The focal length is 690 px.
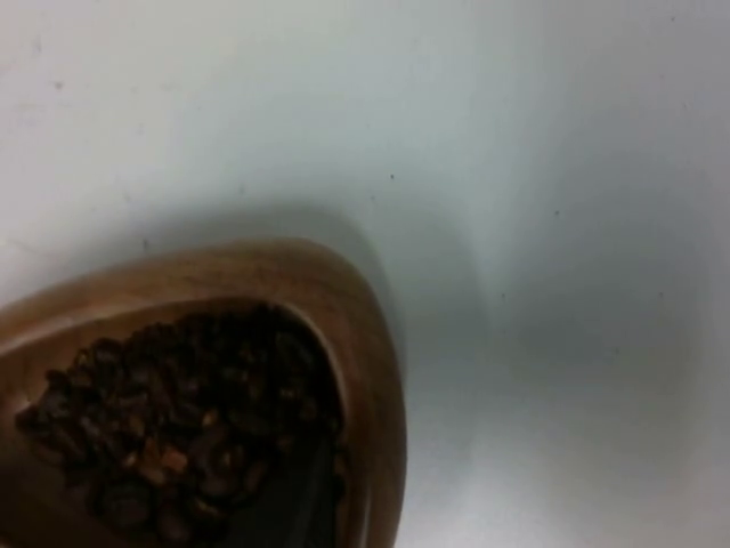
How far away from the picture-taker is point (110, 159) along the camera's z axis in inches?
5.67

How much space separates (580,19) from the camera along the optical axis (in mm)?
128

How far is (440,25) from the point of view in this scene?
13.2cm

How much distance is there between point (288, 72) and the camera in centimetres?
13.7

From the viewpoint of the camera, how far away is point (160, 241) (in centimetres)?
14.5

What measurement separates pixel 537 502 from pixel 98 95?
12.1 cm

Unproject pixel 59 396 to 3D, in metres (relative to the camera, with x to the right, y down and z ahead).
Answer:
(-0.061, 0.021, 0.142)

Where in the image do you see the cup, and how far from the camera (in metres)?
(376, 389), 0.130 metres

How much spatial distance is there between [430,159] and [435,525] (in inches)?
2.96

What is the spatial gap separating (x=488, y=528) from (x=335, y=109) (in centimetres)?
9.0

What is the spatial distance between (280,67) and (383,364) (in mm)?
61

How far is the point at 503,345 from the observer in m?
0.138

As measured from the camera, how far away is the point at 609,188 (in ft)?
0.430

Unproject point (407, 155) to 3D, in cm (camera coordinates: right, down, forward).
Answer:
(0.9, -2.7, 13.5)

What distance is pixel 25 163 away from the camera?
14.7 centimetres
